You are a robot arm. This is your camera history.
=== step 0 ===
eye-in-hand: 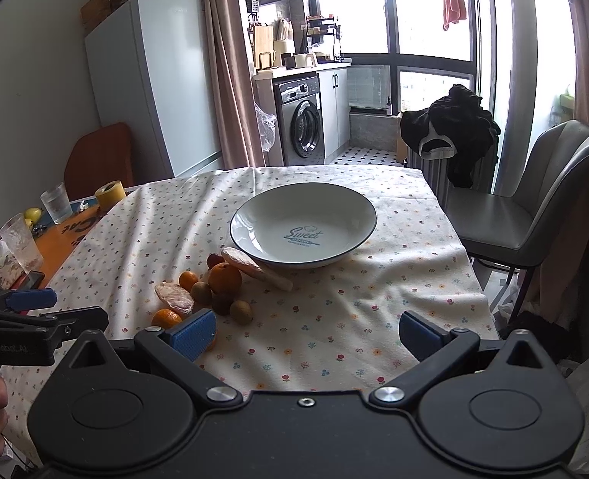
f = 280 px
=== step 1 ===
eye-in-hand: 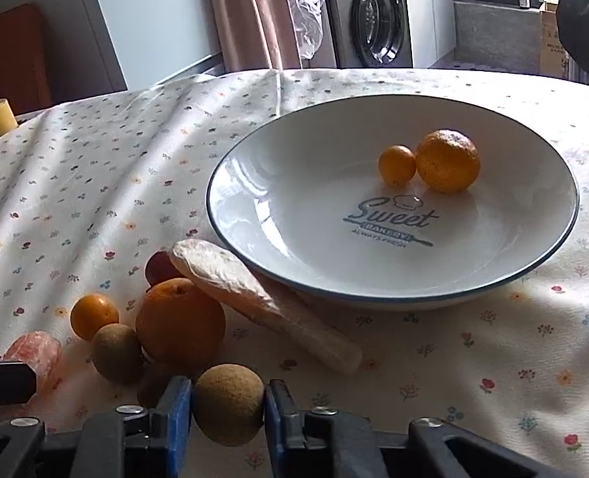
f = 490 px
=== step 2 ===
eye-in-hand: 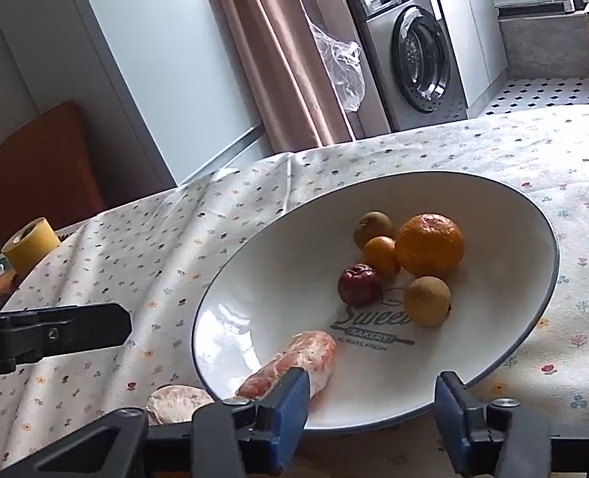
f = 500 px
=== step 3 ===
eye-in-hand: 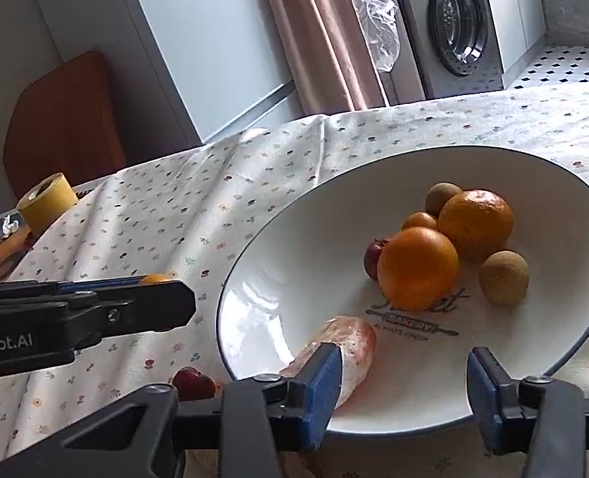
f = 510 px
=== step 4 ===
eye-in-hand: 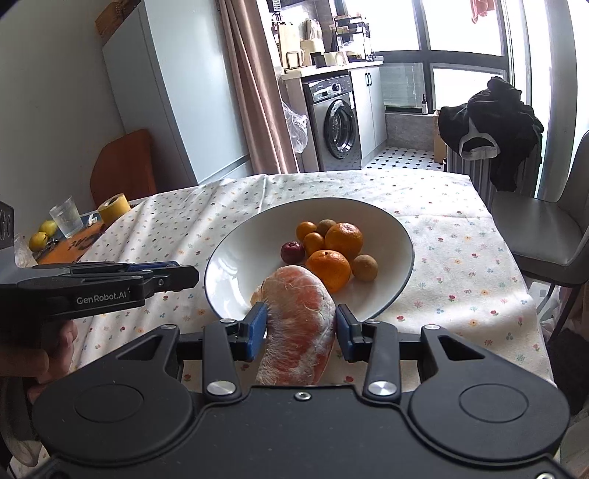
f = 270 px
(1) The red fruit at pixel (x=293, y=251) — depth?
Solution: 30.4 centimeters
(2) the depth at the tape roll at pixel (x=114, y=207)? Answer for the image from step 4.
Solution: 53.5 centimeters
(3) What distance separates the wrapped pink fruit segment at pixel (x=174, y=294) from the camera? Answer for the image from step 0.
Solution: 32.1 centimeters
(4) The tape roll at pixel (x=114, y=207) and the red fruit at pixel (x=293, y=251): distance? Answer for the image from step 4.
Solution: 50.2 centimeters
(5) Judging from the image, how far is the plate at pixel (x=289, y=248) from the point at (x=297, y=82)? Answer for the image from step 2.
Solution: 107.0 centimeters
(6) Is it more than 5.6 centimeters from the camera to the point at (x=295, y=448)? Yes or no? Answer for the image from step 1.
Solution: yes
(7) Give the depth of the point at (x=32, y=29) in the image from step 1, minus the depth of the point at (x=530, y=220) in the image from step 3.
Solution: 73.8 centimeters
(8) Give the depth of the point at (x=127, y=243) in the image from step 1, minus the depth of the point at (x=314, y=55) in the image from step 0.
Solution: -160.5 centimeters
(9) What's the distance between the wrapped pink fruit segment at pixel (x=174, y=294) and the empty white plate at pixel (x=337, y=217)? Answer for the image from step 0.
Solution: 26.8 centimeters
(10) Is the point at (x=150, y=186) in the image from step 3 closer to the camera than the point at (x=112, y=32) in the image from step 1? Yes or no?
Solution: yes
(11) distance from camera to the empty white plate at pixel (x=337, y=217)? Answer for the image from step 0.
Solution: 44.8 centimeters
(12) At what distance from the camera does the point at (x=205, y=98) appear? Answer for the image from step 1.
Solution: 48.5 centimeters
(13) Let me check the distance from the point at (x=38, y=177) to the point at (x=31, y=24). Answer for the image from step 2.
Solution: 41.5 centimeters
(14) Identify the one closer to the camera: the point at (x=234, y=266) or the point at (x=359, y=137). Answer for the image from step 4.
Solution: the point at (x=234, y=266)
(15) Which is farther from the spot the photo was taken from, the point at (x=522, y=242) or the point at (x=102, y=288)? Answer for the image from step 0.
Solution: the point at (x=522, y=242)
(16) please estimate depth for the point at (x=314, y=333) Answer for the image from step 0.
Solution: 29.3 centimeters
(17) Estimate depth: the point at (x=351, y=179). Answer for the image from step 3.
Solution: 33.7 centimeters
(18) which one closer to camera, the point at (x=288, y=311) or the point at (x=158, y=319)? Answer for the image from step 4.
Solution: the point at (x=288, y=311)
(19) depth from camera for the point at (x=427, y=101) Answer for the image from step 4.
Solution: 224.6 centimeters
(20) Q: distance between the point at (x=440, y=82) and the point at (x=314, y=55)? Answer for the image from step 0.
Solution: 130.1 centimeters
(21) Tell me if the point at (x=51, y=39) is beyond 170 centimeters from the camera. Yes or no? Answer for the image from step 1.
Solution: no
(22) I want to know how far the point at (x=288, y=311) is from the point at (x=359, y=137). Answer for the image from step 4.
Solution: 221.7 centimeters
